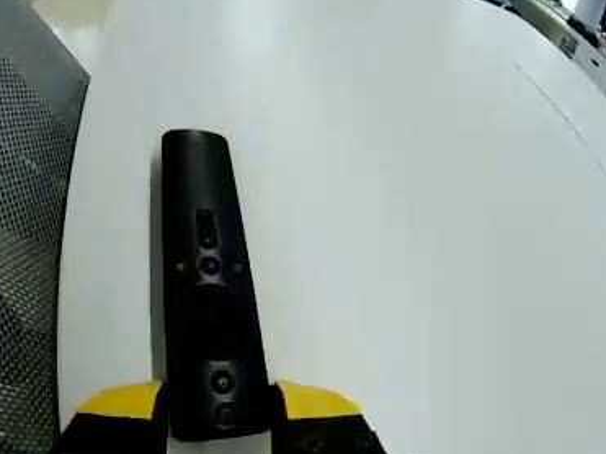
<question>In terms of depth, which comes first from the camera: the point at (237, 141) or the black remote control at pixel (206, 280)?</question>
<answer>The black remote control at pixel (206, 280)</answer>
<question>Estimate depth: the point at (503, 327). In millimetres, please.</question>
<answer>170 millimetres</answer>
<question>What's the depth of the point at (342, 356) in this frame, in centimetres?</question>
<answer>14.5 centimetres</answer>
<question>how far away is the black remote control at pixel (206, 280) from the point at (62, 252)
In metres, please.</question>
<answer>0.082 metres</answer>
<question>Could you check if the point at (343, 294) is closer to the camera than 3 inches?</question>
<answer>No</answer>
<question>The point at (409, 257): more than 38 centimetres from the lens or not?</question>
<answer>No</answer>
